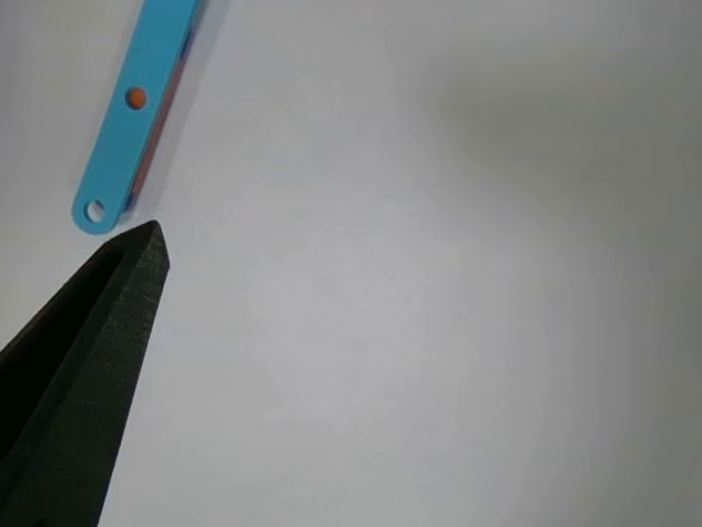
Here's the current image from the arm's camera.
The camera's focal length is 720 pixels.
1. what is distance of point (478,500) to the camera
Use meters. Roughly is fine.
0.31 meters
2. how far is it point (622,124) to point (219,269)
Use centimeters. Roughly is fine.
18 centimeters
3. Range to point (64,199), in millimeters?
325 millimeters
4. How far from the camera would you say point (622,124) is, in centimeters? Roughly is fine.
28 centimeters
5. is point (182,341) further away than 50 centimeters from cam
no
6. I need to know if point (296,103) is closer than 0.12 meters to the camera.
no
